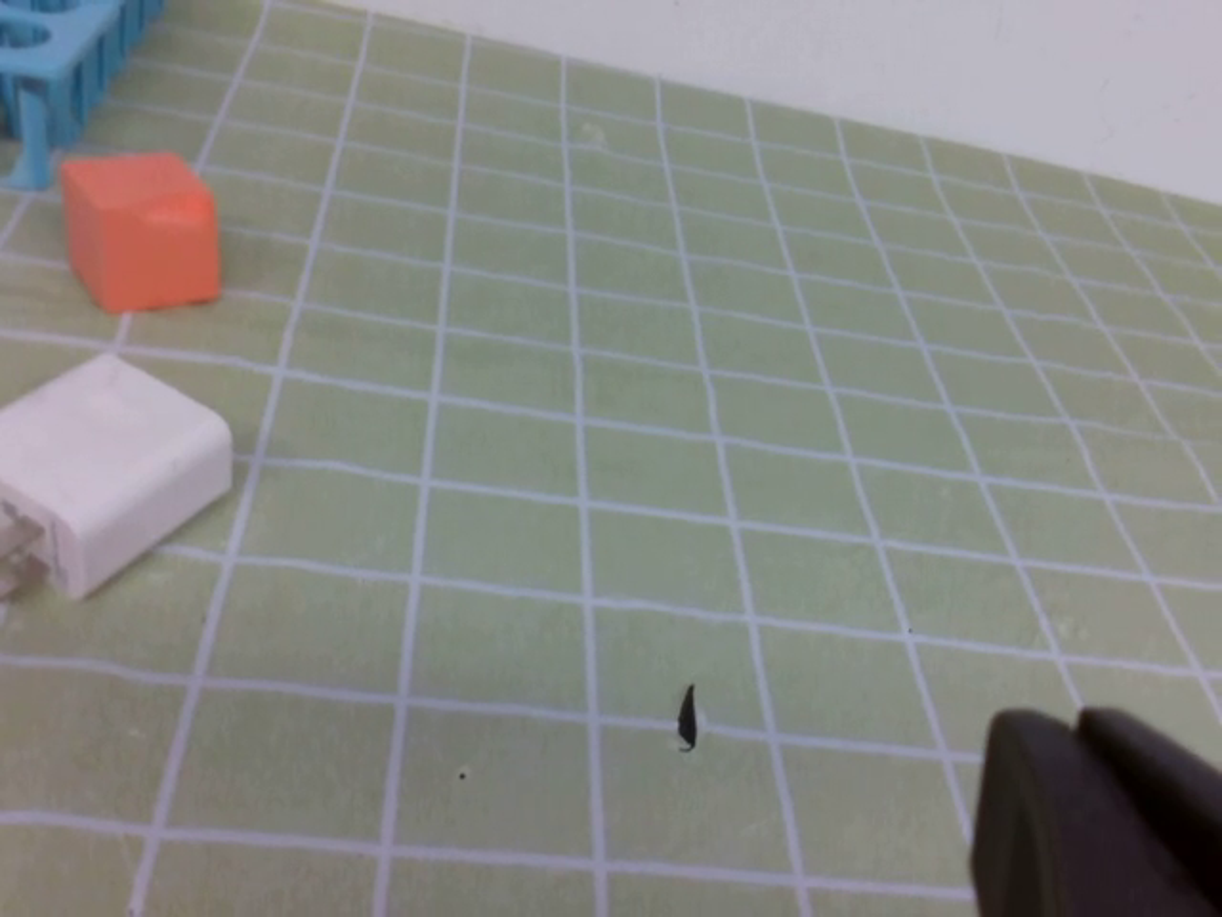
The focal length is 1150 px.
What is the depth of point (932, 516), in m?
0.395
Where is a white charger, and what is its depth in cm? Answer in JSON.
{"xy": [107, 478], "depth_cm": 28.2}
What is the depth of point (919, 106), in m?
0.618
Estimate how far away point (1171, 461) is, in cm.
45.5
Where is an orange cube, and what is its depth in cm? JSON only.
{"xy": [138, 228], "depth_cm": 35.4}
